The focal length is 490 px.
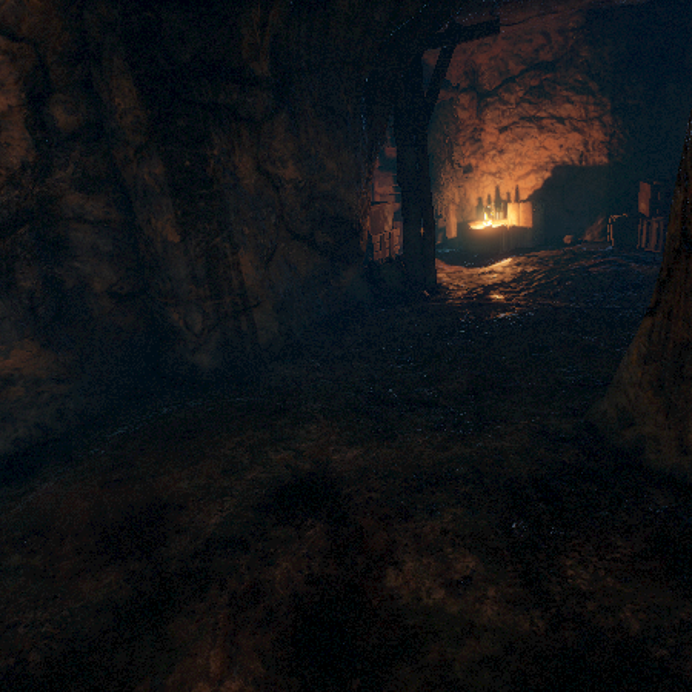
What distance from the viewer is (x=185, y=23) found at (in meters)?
5.70

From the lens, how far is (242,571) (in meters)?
3.20

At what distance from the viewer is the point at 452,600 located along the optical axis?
2.83 metres

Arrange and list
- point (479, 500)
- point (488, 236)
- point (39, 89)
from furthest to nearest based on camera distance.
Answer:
point (488, 236) > point (39, 89) > point (479, 500)

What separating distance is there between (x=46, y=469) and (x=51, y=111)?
420cm

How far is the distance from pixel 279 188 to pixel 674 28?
8.80 m

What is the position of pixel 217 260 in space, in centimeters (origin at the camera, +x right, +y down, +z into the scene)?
(-171, -112, 643)

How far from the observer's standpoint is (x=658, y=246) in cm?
992

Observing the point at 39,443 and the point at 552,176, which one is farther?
the point at 552,176

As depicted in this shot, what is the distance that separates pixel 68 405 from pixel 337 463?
371 cm

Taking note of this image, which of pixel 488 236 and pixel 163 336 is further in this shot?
pixel 488 236

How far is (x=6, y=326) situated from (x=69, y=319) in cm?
114

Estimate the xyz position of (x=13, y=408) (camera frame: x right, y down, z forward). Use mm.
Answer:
(-3815, 717, 5325)

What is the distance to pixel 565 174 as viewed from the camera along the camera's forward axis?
1217 centimetres

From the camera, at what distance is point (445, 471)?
13.2 feet

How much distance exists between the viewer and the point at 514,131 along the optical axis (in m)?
12.5

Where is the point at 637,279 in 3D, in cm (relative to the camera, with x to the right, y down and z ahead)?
(486, -110, 872)

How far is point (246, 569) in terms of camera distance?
10.5 feet

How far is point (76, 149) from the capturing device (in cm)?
604

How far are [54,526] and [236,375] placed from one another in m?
3.22

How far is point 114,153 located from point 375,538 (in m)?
5.57

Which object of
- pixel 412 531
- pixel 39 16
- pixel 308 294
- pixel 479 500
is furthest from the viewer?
pixel 308 294
